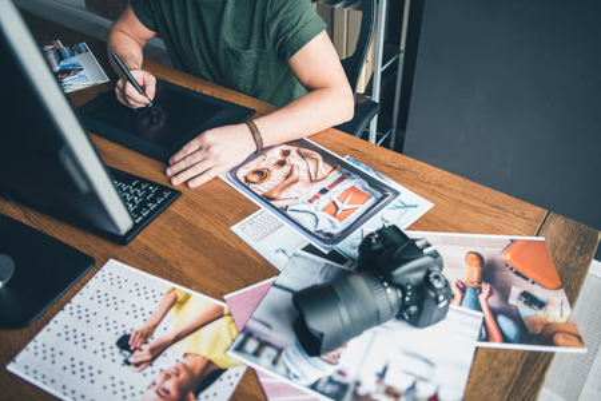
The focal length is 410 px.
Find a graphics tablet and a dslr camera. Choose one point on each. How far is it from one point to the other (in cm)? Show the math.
Graphics tablet: pixel (160, 120), depth ≈ 82.7 cm
Dslr camera: pixel (374, 293), depth ≈ 46.0 cm
Offset across the image ≈ 44.8 cm
Depth offset = 82.7 - 46.0 = 36.7 cm
Straight-line distance = sqrt(offset across the image^2 + depth offset^2) = sqrt(44.8^2 + 36.7^2) = 57.9 cm
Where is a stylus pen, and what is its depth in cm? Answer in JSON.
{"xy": [131, 78], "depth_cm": 82.7}
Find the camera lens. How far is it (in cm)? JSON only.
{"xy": [343, 310], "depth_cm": 44.1}
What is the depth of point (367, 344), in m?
0.483
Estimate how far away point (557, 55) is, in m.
1.048
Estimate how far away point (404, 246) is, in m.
0.468
